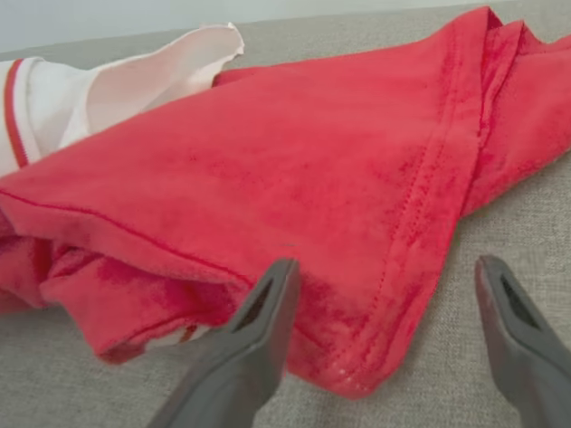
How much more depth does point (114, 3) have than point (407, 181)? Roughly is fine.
0.54 metres
